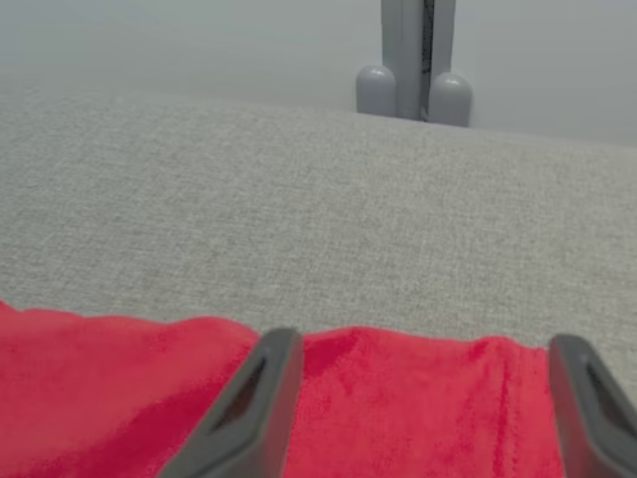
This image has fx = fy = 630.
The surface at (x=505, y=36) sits 21.7in from the camera.
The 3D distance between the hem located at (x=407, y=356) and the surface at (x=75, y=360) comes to 3.6in.
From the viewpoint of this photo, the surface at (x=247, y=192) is 10.5in away.
